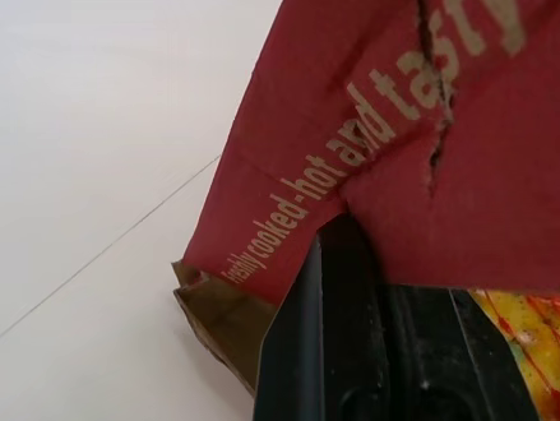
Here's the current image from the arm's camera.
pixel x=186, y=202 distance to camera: 27.4 centimetres
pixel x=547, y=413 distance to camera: 19.5 centimetres
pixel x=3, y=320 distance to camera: 23.4 centimetres
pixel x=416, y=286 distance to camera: 7.0 centimetres
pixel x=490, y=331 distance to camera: 6.5 centimetres
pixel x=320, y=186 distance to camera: 9.6 centimetres
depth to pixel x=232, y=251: 14.8 centimetres
